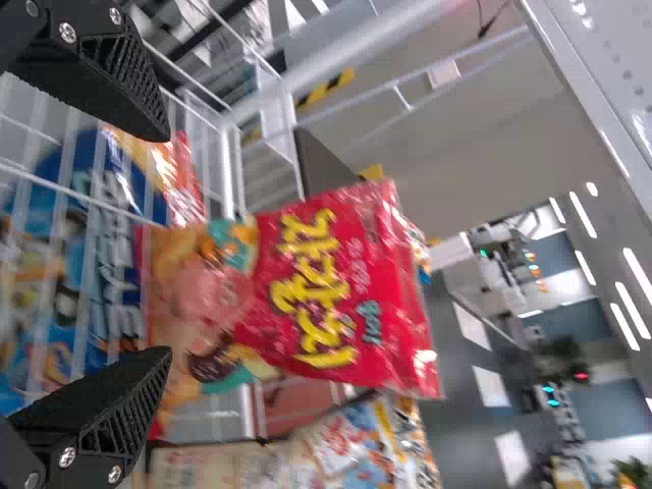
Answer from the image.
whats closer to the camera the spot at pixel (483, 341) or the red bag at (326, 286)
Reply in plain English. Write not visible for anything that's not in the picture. Going with the red bag at (326, 286).
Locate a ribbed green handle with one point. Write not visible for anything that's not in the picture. not visible
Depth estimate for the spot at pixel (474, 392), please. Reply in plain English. Roughly 4694 mm.
